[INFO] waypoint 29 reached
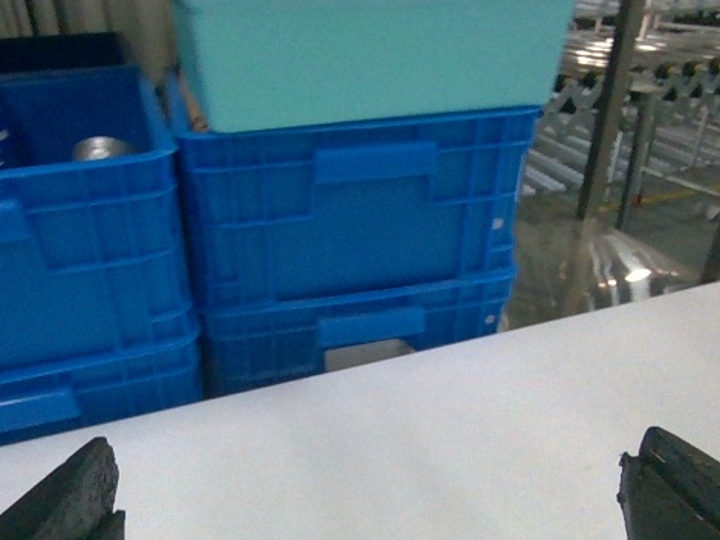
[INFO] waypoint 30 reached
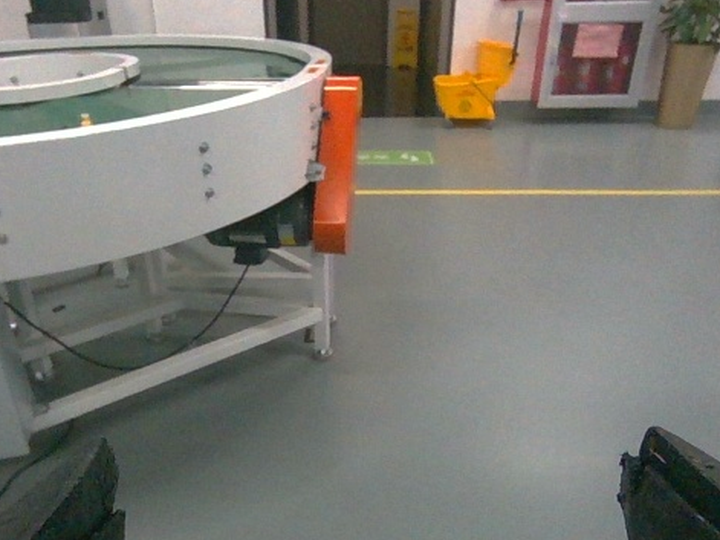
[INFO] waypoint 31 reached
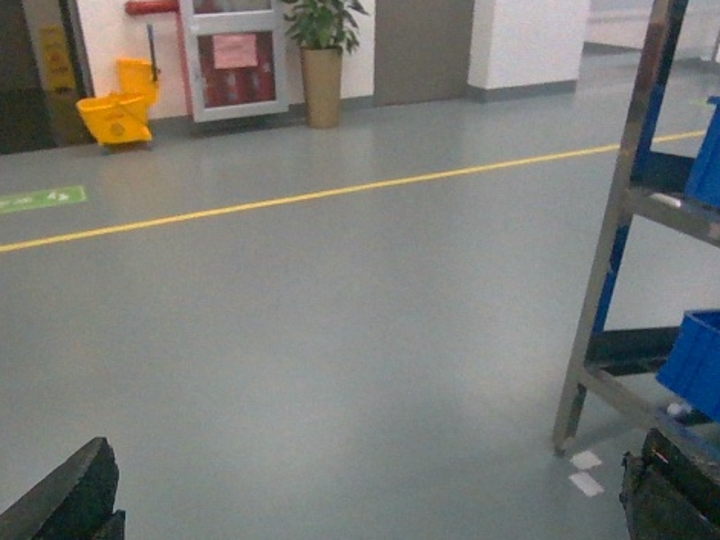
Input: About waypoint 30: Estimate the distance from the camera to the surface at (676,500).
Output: 8.6 centimeters
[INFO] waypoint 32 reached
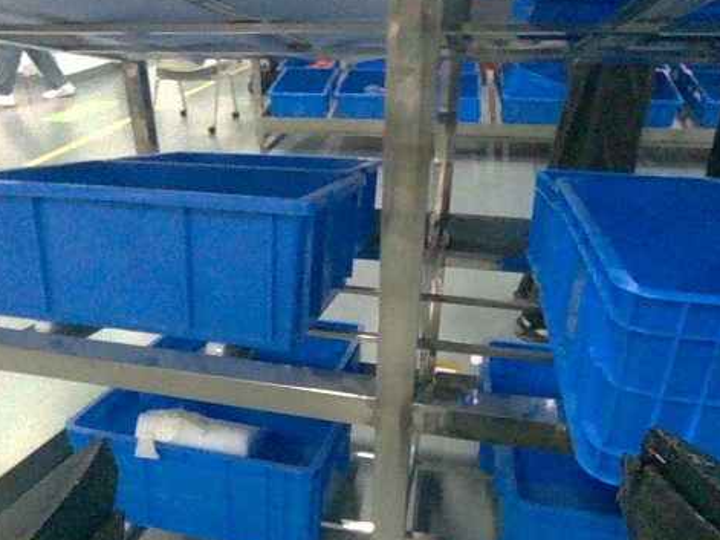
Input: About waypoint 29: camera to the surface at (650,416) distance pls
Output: 50.7 centimeters
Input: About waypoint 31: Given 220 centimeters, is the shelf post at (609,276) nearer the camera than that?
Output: yes
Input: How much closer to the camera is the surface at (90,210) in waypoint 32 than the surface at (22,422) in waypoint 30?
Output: 56.1 centimeters
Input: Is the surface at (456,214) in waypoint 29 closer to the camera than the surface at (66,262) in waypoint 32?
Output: yes
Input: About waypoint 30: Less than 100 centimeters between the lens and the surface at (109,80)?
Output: no
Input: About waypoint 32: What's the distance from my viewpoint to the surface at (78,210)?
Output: 68.3 centimeters
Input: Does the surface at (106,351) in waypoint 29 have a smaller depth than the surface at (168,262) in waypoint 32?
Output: yes
